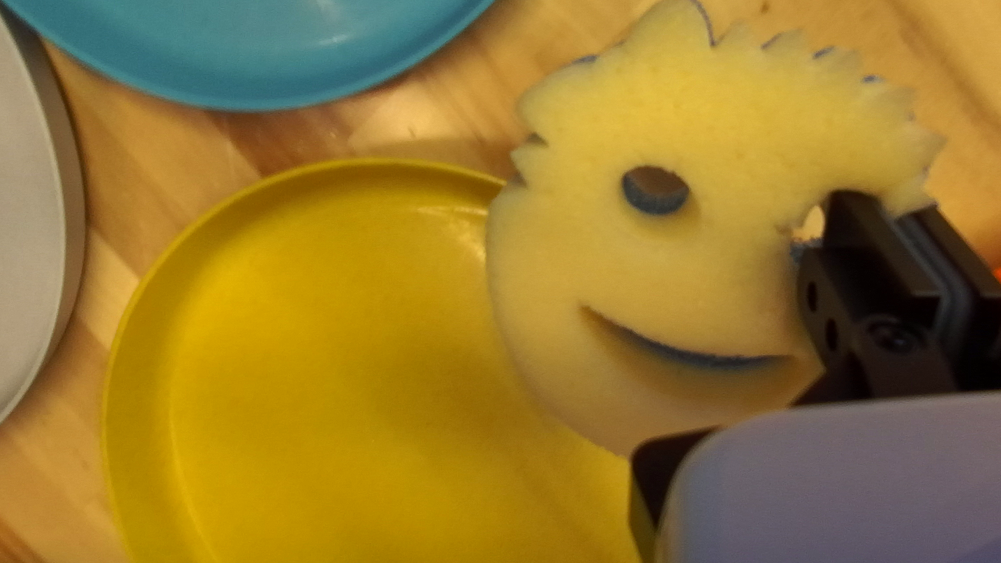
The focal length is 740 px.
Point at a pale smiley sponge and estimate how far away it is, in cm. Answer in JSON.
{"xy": [701, 136], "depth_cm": 14.4}
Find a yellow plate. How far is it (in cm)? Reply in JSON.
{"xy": [348, 471], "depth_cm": 30.5}
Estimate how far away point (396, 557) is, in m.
0.311
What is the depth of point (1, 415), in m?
0.297
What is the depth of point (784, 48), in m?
0.137
